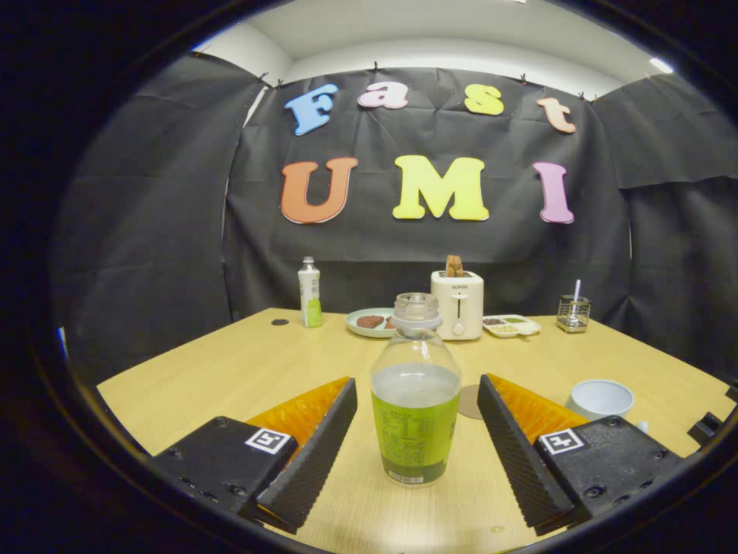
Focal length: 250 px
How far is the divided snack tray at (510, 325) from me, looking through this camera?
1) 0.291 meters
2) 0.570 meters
2) 0.570 meters

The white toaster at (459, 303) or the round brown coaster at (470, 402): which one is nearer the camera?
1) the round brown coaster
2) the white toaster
1) the round brown coaster

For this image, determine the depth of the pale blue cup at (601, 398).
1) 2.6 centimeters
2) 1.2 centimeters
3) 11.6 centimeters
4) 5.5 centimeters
3) 11.6 centimeters

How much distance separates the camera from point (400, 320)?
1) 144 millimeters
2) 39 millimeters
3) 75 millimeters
1) 144 millimeters

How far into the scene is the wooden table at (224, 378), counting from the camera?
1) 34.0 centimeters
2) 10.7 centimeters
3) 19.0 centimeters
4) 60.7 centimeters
1) 34.0 centimeters

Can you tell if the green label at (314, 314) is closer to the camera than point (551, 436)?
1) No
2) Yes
1) No

